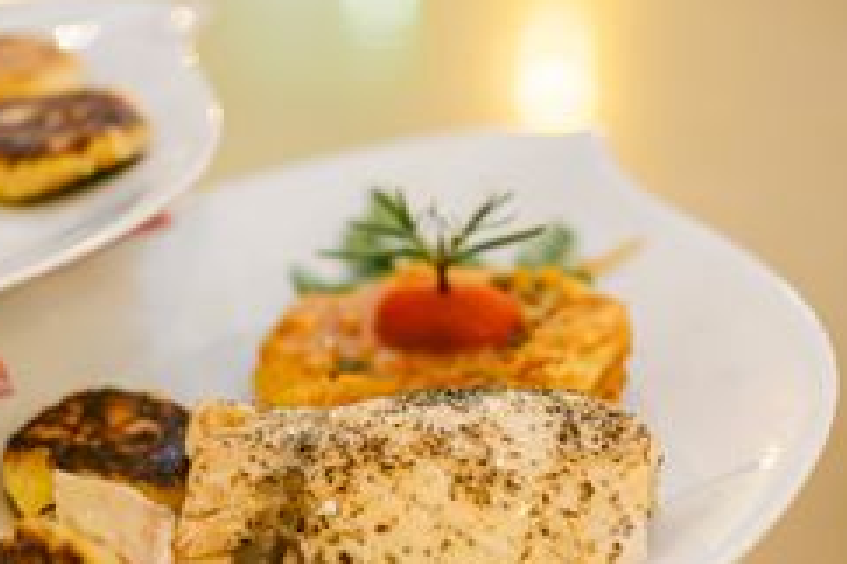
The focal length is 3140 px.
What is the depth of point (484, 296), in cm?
89.2
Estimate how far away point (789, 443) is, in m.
0.821
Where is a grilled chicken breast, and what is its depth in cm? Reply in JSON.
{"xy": [425, 499], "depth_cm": 80.9}
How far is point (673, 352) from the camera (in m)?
0.881
